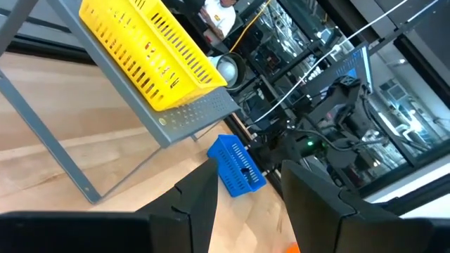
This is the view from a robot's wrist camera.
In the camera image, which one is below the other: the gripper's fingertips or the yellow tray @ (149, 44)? the gripper's fingertips
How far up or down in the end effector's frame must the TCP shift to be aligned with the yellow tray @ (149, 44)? 5.7 cm up
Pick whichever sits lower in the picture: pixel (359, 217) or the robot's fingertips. pixel (359, 217)
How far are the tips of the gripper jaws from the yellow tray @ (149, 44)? 16.0 cm
